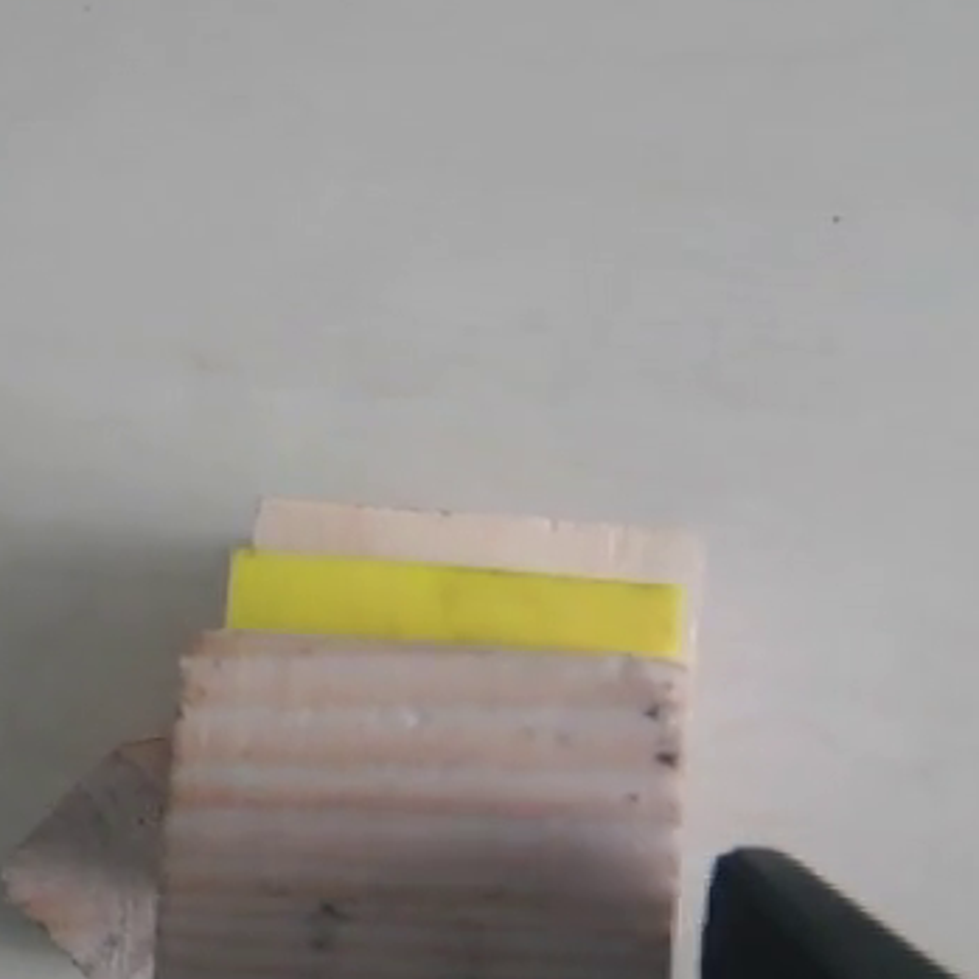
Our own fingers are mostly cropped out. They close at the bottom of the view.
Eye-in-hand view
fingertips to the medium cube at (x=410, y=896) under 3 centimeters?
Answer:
yes
